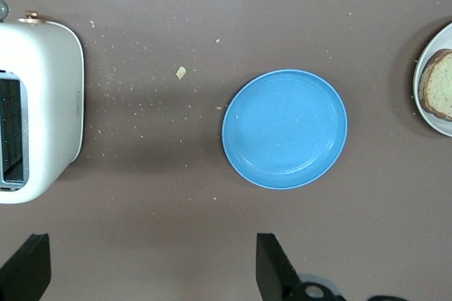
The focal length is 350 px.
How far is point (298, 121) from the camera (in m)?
0.565
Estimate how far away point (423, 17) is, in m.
0.531
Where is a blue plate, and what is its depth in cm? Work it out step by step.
Pixel: (285, 120)
Edge pixels: (222, 129), (346, 129)
Span in pixels = 346 - 222 = 124 px
True span ≈ 19.6 cm
Distance from the camera = focal length · true span / span in pixels = 350 · 19.6 / 124 = 55.3 cm
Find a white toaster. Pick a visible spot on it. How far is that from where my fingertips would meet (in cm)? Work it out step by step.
Where the fingertips would meet: pixel (154, 240), depth ≈ 16.4 cm
White toaster: pixel (27, 60), depth ≈ 39.3 cm
Forward = object depth - fingertip depth = 39.3 - 16.4 = 22.9 cm
Right of the fingertips ≈ -15.8 cm
Down from the fingertips ≈ -11.7 cm
Distance = √(forward² + right² + down²) = √(22.9² + (-15.8)² + (-11.7)²) = 30.2 cm
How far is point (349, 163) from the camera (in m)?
0.588
